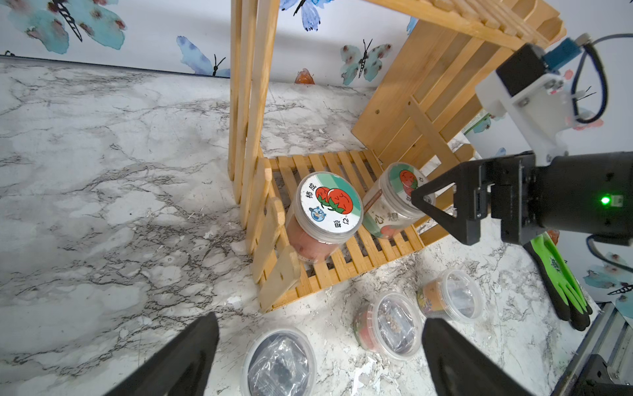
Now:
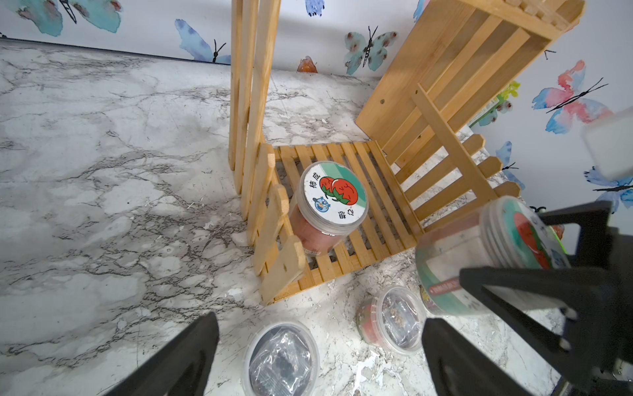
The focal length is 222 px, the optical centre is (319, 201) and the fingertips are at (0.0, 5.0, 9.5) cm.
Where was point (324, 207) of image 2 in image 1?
[320, 217]
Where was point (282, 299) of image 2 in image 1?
[280, 306]
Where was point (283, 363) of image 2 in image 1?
[281, 369]
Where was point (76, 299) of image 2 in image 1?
[79, 309]
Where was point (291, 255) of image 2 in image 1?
[287, 264]
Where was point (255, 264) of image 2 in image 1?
[254, 272]
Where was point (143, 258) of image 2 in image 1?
[145, 268]
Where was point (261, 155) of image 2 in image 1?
[259, 168]
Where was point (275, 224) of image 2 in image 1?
[272, 234]
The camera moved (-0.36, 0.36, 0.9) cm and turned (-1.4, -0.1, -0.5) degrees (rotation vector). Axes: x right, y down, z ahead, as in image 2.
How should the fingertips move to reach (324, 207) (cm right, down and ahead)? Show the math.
Same point in image 1: (320, 217)
Lens distortion: small
With the camera's turn undone = (320, 217) rotated by (1.4, 0.1, 0.5) degrees = (320, 212)
Shift in y = 212 − 207 = 5 px, too small to triangulate
Estimated depth ≈ 22.8 cm
Right of the camera = (x − centre x) × depth / focal length = (324 − 319) × 22.8 / 222 = 0.5 cm
Down from the camera = (y − centre y) × depth / focal length = (207 − 201) × 22.8 / 222 = 0.6 cm
From the fingertips = (right, down, depth) − fingertips = (0.5, 0.6, 22.8) − (0.0, 5.0, 9.5) = (0.5, -4.4, 13.3) cm
Between the fingers? no
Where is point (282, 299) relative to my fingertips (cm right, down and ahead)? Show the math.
Same point in image 1: (280, 306)
Lens distortion: small
With the camera's turn undone = (280, 306) rotated by (1.4, 0.1, 0.5) degrees = (280, 299)
Shift in x = 280 − 282 = -2 px, too small to triangulate
Estimated depth ≈ 26.0 cm
Right of the camera ≈ -4.4 cm
Down from the camera ≈ 10.7 cm
From the fingertips = (right, down, depth) − fingertips = (-4.4, 10.7, 26.0) − (0.0, 5.0, 9.5) = (-4.4, 5.7, 16.5) cm
Between the fingers? no
